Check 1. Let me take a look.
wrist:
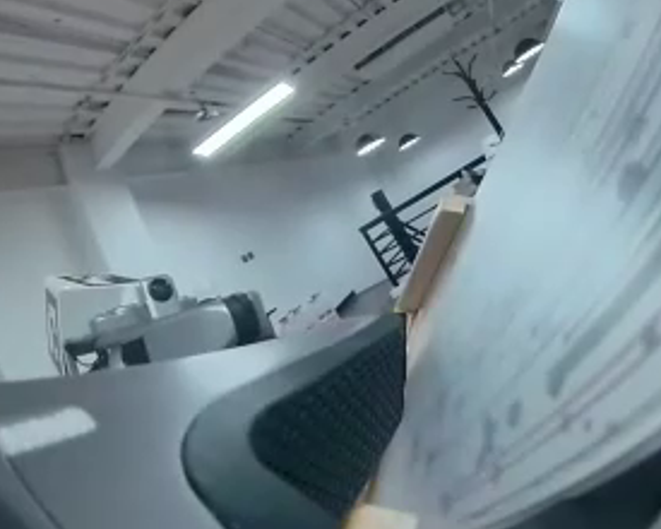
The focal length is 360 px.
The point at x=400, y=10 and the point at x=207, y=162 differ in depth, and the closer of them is the point at x=400, y=10.
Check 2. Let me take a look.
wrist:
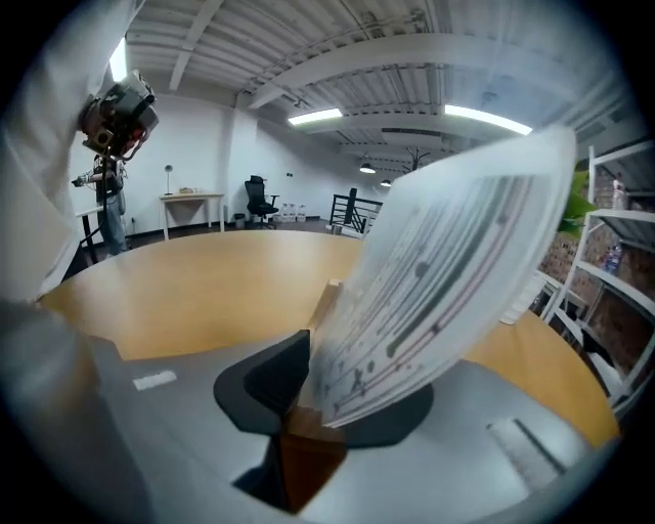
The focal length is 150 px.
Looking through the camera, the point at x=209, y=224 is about 3.12 meters away.
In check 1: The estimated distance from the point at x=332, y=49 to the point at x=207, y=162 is 2.41 meters.
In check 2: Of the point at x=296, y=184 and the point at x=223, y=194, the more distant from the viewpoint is the point at x=296, y=184.
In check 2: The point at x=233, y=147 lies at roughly 2.69 meters from the camera.
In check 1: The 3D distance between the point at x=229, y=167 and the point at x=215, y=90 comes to 1.82 meters.
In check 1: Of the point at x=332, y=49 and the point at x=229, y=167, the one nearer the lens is the point at x=332, y=49.
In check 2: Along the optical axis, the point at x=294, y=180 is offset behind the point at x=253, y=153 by 1.52 meters.
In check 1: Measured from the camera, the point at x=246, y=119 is 3.46 meters away.
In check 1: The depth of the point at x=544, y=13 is 3.56 meters.
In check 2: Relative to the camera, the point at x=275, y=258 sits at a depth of 0.31 meters.
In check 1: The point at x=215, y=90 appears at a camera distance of 3.75 meters.
